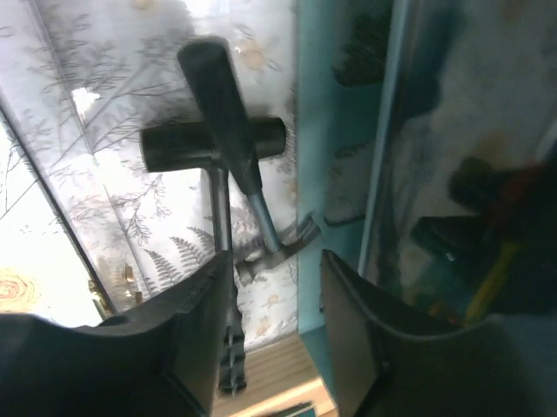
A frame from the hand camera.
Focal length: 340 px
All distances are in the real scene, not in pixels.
Could you work out the distance between point (106, 391) and point (105, 142)?
15.2 centimetres.
Find the distance between point (105, 142) and the camera.
17.4 centimetres.
Measure the straight-line distance from point (282, 143) to point (72, 274).
15.2 centimetres.
How far from the camera would you say point (533, 400) is?
3.0 centimetres.
